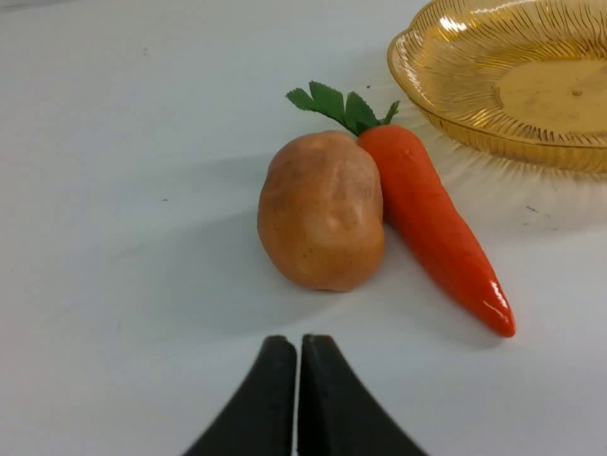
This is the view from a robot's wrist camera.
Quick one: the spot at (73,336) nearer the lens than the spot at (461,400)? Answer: no
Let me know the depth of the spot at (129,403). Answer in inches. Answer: ~9.9 inches
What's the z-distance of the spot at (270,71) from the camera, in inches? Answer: ~18.7 inches
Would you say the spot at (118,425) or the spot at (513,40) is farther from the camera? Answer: the spot at (513,40)
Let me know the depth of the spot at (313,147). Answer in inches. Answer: ~10.8 inches
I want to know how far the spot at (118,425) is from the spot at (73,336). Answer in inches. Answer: ~2.4 inches
